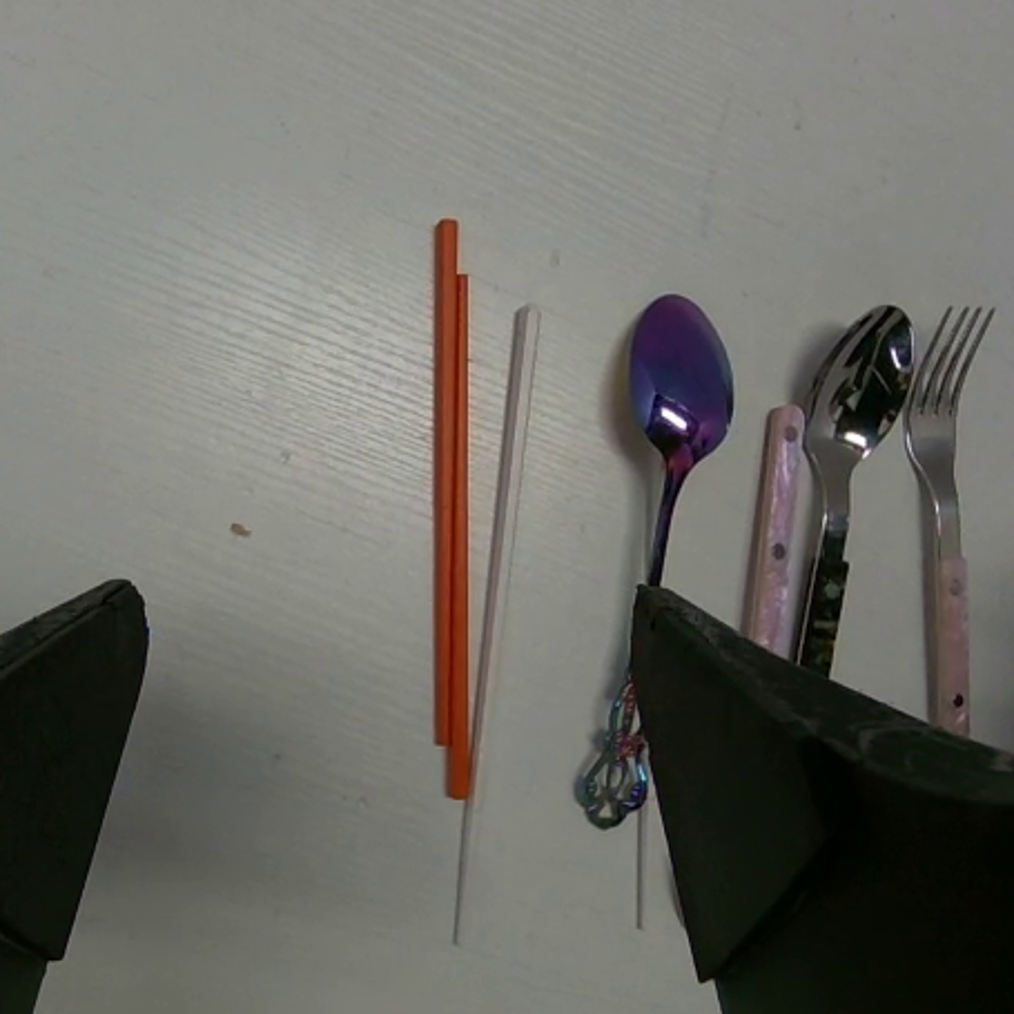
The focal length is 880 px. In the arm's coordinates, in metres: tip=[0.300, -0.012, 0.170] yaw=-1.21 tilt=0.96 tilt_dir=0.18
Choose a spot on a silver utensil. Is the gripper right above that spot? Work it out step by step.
Silver utensil: at (930, 420)
Going straight down, the gripper lands at: (289, 578)
Gap right in the image ≈ 0.259 m
Gap up in the image ≈ 0.063 m
Image right, in the arm's axes = (cos(yaw), sin(yaw)) = (cos(-1.21), sin(-1.21)) = (0.353, -0.936)
Image up, in the arm's axes = (-sin(yaw), cos(yaw)) = (0.936, 0.353)
Move = gap right · image right + gap up · image up = 0.259 · (0.353, -0.936) + 0.063 · (0.936, 0.353) = (0.150, -0.220) m
Target = tip + move = (0.300, -0.012) + (0.150, -0.220) = (0.450, -0.232) m
Length of the move = √(0.150² + (-0.220)²) = 0.266 m
Lined up (within 0.02 m)? 0.266 ≥ 0.02, so no
